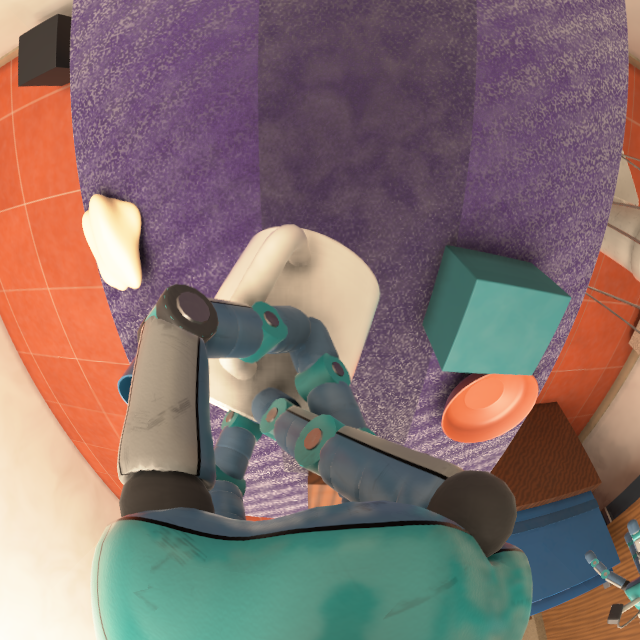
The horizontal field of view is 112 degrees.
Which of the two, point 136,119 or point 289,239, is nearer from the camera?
point 289,239

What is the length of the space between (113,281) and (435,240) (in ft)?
1.392

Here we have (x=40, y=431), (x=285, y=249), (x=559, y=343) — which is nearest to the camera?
(x=285, y=249)

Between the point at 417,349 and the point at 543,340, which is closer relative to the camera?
the point at 543,340

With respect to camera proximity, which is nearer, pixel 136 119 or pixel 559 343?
pixel 136 119

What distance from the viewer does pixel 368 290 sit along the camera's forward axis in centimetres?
16.8

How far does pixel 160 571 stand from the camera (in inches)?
1.04

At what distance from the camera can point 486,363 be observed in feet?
1.158

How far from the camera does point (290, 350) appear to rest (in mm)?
107

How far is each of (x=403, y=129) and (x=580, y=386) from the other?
180.6 centimetres

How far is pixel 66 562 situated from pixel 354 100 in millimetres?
2909

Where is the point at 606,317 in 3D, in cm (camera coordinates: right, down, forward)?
(136.0, -1.2, 113.7)

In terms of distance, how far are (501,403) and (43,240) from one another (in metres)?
1.626

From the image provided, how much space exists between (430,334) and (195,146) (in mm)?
369

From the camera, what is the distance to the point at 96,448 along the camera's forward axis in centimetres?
178.0

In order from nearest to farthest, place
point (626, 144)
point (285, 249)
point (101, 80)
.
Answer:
1. point (285, 249)
2. point (101, 80)
3. point (626, 144)

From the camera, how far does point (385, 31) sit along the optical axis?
0.247 metres

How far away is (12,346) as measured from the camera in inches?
51.07

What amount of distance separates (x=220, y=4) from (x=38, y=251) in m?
1.353

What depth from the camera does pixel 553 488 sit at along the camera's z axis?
39.59 inches

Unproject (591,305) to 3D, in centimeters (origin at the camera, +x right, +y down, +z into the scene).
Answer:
(120.8, -6.5, 110.6)

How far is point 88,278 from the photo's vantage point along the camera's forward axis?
109.1 cm

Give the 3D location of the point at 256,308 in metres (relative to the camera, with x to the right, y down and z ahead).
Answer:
(-0.018, -0.003, 0.092)
